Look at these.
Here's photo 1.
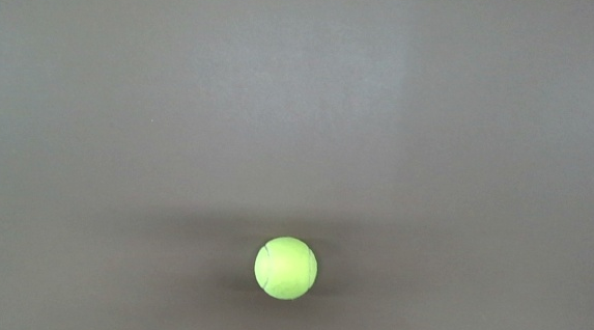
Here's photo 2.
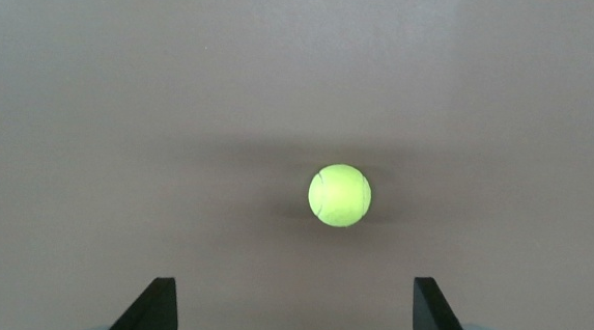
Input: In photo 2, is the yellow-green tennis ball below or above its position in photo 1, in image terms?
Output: above
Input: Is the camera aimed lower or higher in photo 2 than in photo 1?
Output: lower
